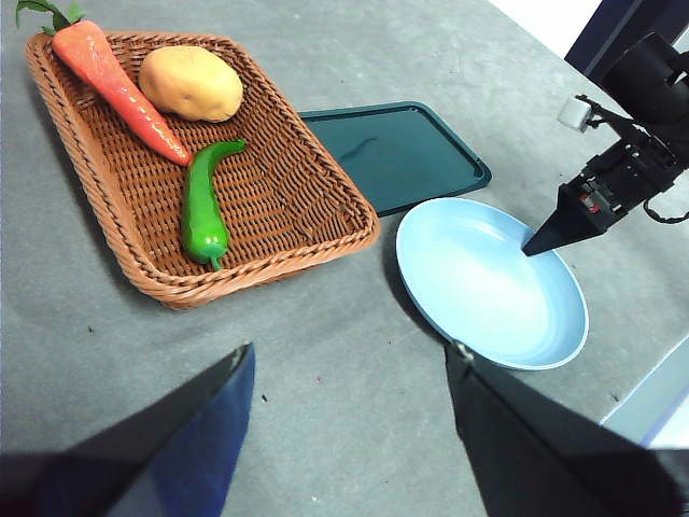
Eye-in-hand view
How far away from the viewer does the yellow-orange potato sit?
A: 199 mm
B: 430 mm
B
90 mm of clearance, enough for the yellow-orange potato?
A: Yes
B: No
A
Is the dark green tray or is the wicker basket the farther one from the camera?
A: the wicker basket
B: the dark green tray
B
Of the two, the plate and the carrot, which one is farther back?
A: the plate
B: the carrot
A
